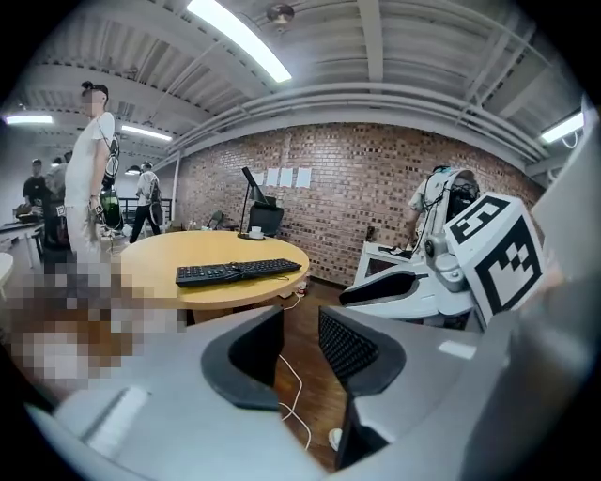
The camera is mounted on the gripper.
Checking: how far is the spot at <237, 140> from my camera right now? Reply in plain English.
Around 2.51 m.
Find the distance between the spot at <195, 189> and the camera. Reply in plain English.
Approximately 3.26 m.
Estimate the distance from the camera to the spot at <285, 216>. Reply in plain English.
Roughly 2.21 m.
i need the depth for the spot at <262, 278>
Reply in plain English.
0.48 m or so.
